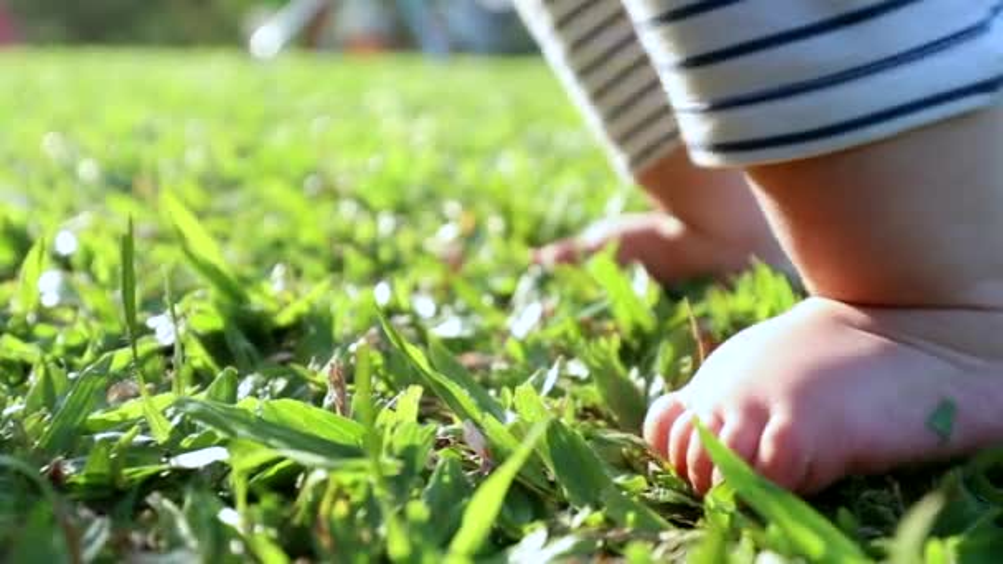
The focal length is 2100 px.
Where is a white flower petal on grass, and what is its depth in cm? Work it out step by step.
Position in the image: (198, 459)
Edge pixels: (170, 464), (228, 452)
Size in pixels = √((228 − 170)² + (464 − 452)²) = 59 px
Actual size ≈ 1.5 cm
Depth = focal length × actual size ÷ size in pixels = 2100 × 1.5 ÷ 59 = 53.4 cm
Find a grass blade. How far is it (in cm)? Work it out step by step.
Position in the image: (132, 332)
Edge pixels: (129, 218), (159, 442)
Size in pixels = √((159 − 129)² + (442 − 218)²) = 226 px
Actual size ≈ 6.0 cm
Depth = focal length × actual size ÷ size in pixels = 2100 × 6.0 ÷ 226 = 55.8 cm
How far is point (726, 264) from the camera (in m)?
0.84
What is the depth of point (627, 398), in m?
0.63
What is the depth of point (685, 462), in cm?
56.0
